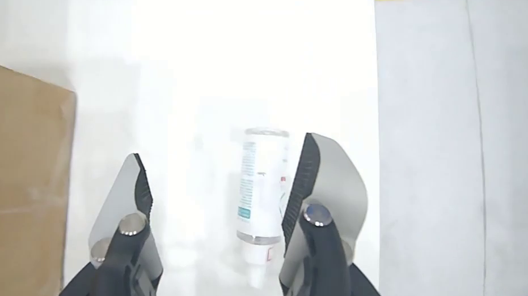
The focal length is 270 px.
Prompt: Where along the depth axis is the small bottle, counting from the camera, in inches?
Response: About 8.6 in from the camera.

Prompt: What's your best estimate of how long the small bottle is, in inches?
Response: 4.6 in, roughly.

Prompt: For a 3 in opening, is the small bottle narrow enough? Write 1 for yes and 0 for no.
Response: 1

